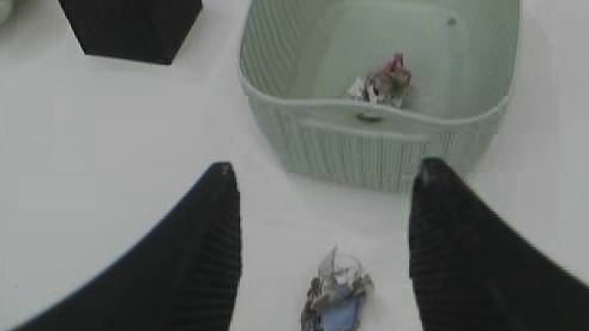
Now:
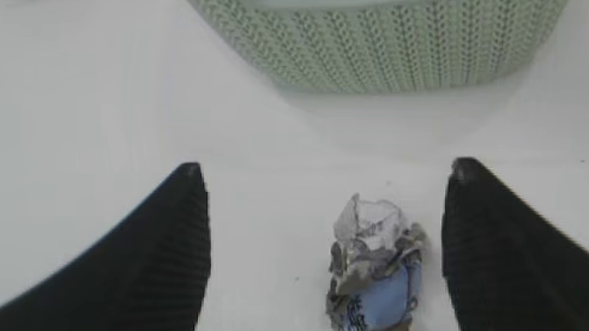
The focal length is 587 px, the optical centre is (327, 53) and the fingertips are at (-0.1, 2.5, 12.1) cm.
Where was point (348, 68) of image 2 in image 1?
[341, 169]
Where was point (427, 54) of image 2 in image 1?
[393, 171]
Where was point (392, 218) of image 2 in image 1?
[355, 267]
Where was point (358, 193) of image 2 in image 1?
[337, 246]
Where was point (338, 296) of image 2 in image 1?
[311, 311]
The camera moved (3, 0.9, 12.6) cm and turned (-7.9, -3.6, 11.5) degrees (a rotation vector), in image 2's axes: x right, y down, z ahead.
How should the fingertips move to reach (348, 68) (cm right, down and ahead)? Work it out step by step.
Match in image 1: (341, 169)
Lens distortion: small
Corrected for the turn = (341, 169) rotated by (7.9, 3.6, -11.5) degrees = (392, 79)
Shift in x = 392 − 348 = 44 px
Pixels from centre = 392 − 327 = 65 px
Depth = (focal length × move right − pixels from centre × move ahead) / shift = (587 × 3 − 65 × 12.6) / 44 = (1761 − 819) / 44 = 942 / 44 = 21.4 cm
Right of the camera = (x − centre x) × depth / focal length = (348 − 327) × 21.4 / 587 = 0.8 cm
Down from the camera = (y − centre y) × depth / focal length = (68 − 53) × 21.4 / 587 = 0.5 cm
From the fingertips = (right, down, depth) − fingertips = (0.8, 0.5, 21.4) − (-0.1, 2.5, 12.1) = (0.9, -2.0, 9.3) cm
Between the fingers? no
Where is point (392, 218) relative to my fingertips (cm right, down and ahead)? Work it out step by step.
Match in image 1: (355, 267)
Lens distortion: small
Corrected for the turn = (355, 267) rotated by (7.9, 3.6, -11.5) degrees = (423, 168)
Shift in y = 168 − 218 = -50 px
Pixels from centre = 168 − 53 = 115 px
Depth = (focal length × move down − pixels from centre × move ahead) / shift = (587 × 0.9 − 115 × 12.6) / (-50) = (528.3 − 1449) / (-50) = -920.7 / (-50) = 18.4 cm
Right of the camera = (x − centre x) × depth / focal length = (392 − 327) × 18.4 / 587 = 2.0 cm
Down from the camera = (y − centre y) × depth / focal length = (218 − 53) × 18.4 / 587 = 5.2 cm
From the fingertips = (right, down, depth) − fingertips = (2.0, 5.2, 18.4) − (-0.1, 2.5, 12.1) = (2.1, 2.7, 6.3) cm
Between the fingers? no
